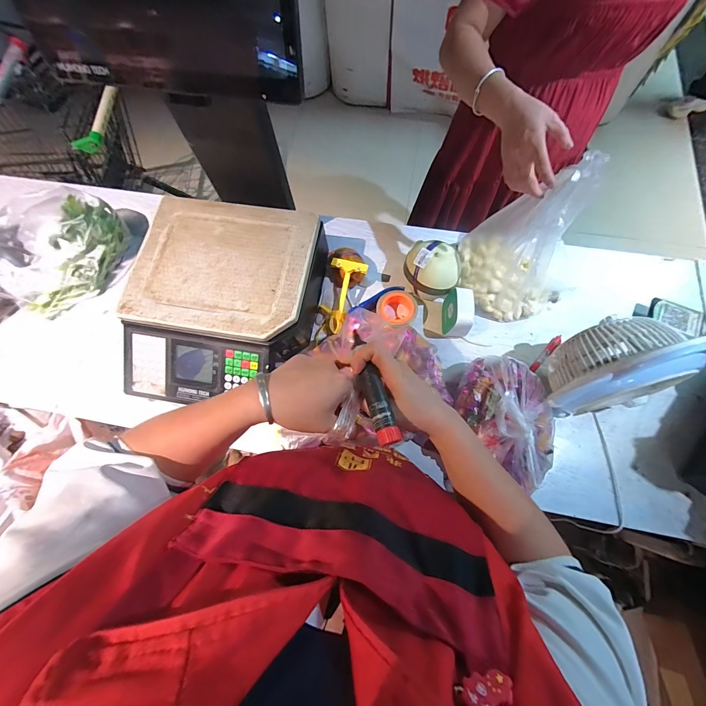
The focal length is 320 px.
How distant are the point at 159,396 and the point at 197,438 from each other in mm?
422

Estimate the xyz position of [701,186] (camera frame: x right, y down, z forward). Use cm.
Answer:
(191.0, -91.3, 174.6)

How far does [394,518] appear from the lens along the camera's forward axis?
29.1 centimetres

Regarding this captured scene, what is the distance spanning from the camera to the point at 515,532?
33.3 centimetres

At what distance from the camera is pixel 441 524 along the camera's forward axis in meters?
0.307

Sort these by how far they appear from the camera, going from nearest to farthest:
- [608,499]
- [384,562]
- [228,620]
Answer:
[228,620], [384,562], [608,499]

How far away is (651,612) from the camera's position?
2.663 feet

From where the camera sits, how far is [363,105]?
195.1 cm

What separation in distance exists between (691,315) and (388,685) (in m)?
0.915

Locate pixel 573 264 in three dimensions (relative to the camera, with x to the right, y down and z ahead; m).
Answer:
(0.584, -0.235, 0.842)

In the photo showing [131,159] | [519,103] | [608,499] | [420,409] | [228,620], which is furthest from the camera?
[131,159]

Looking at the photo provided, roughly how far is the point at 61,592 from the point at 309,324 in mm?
585

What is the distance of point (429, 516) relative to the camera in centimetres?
31.4

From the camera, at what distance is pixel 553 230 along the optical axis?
1.831 ft

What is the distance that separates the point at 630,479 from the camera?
62.4cm

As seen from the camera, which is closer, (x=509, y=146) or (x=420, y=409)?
(x=420, y=409)

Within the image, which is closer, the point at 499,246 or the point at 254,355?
the point at 254,355

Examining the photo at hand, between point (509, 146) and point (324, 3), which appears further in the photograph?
point (324, 3)

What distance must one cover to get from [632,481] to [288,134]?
7.165 ft

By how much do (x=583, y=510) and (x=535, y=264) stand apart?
47.9cm

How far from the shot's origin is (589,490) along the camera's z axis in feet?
2.041

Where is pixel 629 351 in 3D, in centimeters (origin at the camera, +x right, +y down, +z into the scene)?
(44.2, -0.3, 50.9)

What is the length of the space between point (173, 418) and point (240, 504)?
12.9 centimetres
